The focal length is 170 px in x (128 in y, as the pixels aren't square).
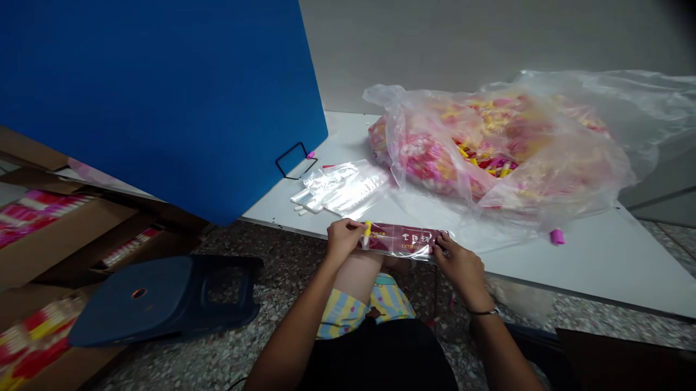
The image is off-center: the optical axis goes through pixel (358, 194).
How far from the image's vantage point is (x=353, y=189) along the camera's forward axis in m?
0.495

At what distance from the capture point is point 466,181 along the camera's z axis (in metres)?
0.415

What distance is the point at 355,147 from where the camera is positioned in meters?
0.720

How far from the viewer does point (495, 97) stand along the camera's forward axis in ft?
1.976

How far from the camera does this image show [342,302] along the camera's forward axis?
1.098 feet

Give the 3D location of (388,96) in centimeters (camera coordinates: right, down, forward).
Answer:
(8.3, -36.5, 47.9)

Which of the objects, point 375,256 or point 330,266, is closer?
point 330,266

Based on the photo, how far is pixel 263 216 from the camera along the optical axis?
1.464 ft

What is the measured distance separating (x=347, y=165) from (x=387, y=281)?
0.446m

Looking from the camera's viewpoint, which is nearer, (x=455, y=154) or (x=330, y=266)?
(x=330, y=266)

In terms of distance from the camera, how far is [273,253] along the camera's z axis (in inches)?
39.44

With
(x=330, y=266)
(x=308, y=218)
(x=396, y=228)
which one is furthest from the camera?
(x=308, y=218)

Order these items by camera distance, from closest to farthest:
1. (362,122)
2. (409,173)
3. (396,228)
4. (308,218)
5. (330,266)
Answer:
1. (330,266)
2. (396,228)
3. (308,218)
4. (409,173)
5. (362,122)

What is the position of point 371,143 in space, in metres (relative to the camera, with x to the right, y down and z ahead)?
(0.045, -0.248, 0.626)

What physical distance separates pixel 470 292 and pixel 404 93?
0.648m

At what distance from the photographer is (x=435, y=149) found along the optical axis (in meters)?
0.451

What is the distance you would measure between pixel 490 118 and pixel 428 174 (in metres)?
0.360

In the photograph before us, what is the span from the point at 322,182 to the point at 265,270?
850 mm

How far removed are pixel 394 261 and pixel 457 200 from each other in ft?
1.148

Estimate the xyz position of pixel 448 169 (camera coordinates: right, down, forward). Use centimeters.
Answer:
(23.6, -8.7, 44.8)

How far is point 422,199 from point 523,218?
224 millimetres

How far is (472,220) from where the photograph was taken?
417 mm
